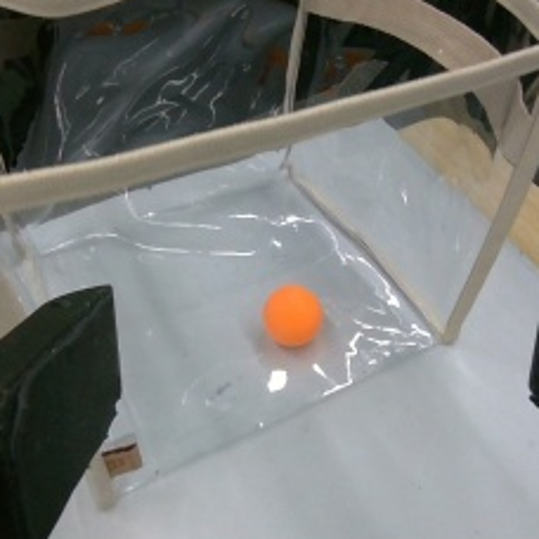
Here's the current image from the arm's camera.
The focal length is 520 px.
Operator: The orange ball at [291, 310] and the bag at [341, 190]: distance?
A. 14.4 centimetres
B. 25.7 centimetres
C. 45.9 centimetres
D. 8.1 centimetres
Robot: A
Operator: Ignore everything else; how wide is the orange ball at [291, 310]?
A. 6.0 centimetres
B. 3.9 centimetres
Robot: B
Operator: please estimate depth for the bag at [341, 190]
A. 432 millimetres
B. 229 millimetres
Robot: A
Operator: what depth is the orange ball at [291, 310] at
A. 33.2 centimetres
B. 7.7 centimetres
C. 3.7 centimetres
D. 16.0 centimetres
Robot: A
